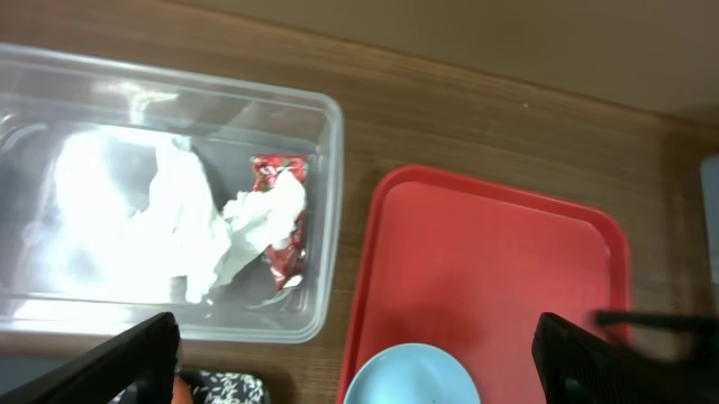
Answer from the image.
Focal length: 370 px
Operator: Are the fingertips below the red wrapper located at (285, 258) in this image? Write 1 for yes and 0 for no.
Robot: 1
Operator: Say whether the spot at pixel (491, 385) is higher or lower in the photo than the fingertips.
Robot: lower
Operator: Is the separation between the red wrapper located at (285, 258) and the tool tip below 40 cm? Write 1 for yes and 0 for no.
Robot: 1
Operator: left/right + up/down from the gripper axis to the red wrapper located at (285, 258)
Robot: 6.7 cm left; 11.8 cm down
